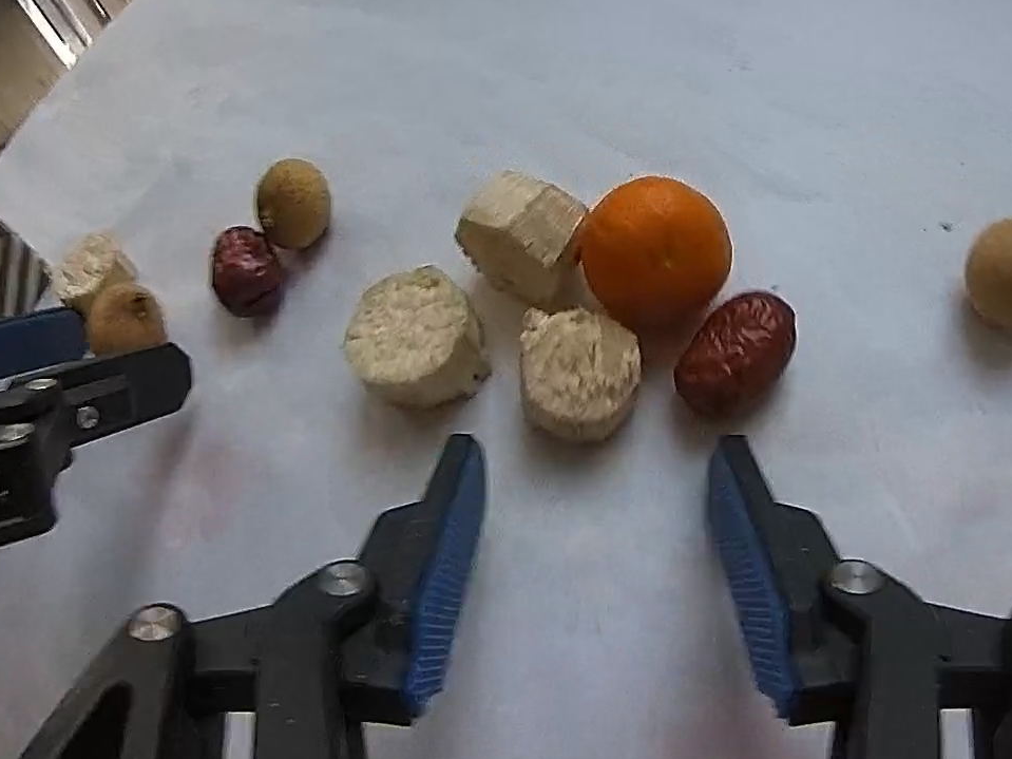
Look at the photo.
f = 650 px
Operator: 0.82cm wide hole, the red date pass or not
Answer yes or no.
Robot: No.
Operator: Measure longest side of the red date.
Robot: About 2.9cm.
